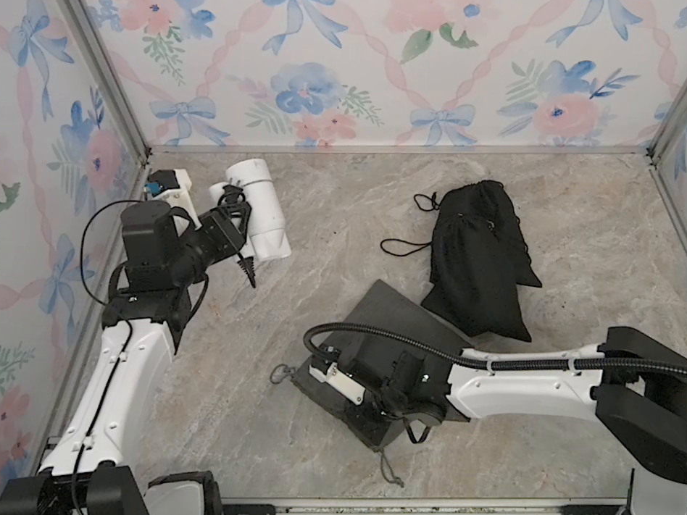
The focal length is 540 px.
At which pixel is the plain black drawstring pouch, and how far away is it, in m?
(495, 208), 1.026 m
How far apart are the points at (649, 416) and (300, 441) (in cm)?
54.2
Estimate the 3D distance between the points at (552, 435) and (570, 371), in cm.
40.9
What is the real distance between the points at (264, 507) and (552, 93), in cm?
94.0
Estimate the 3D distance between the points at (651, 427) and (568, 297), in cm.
55.6
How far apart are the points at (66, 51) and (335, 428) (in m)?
0.809
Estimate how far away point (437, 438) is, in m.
0.841
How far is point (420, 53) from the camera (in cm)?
107.4
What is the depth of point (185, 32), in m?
1.035
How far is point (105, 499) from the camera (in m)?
0.402
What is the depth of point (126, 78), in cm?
111.1
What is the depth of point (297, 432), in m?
0.847
